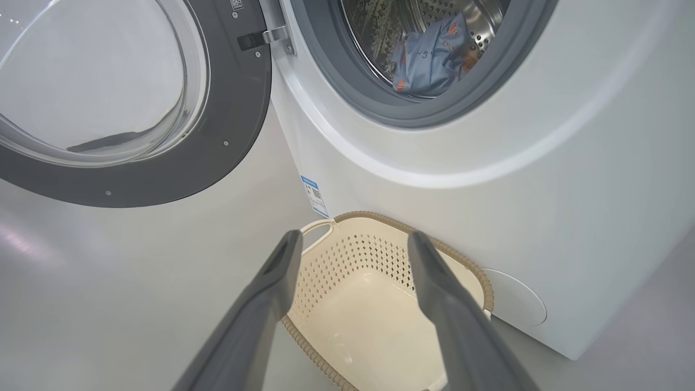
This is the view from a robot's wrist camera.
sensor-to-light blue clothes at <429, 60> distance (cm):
35
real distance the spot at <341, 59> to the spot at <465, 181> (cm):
25
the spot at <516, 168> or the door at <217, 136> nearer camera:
spot at <516, 168>
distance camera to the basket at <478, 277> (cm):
32
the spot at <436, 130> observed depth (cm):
30
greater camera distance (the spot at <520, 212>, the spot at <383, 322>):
spot at <383, 322>
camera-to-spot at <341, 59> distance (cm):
39
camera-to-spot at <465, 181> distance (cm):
29
